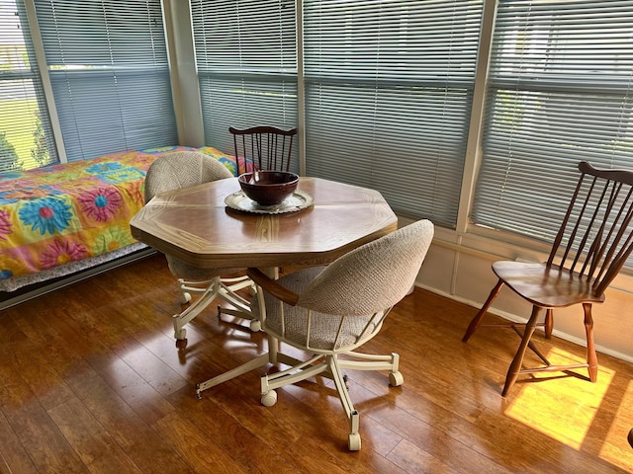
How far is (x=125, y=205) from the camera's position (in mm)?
2877

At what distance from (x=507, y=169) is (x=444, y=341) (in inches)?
38.1

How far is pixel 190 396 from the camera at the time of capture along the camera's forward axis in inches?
76.0

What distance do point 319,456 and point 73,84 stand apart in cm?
329

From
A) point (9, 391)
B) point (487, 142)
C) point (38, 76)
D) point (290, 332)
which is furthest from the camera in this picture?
point (38, 76)

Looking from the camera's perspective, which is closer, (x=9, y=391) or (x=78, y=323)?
(x=9, y=391)

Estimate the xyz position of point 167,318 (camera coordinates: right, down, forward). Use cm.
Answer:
(-85, 47, 253)

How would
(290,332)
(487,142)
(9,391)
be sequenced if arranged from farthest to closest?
(487,142) → (9,391) → (290,332)

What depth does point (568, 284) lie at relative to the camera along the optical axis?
76.4 inches

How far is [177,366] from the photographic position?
2127mm

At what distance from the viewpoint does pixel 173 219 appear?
1.79 metres

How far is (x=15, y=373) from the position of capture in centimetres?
209

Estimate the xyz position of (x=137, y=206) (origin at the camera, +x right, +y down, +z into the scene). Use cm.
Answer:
(-119, -20, 294)

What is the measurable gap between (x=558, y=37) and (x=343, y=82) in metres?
1.27

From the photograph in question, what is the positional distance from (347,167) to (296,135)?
0.52 metres

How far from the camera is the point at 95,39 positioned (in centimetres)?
350

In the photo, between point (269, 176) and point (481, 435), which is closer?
point (481, 435)

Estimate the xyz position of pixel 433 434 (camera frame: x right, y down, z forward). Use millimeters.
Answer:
(457, 770, 1727)

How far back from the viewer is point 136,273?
3.08m

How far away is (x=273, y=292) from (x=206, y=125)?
2.87 meters

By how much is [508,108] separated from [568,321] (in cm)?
115

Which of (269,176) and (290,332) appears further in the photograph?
(269,176)

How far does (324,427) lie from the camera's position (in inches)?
69.6
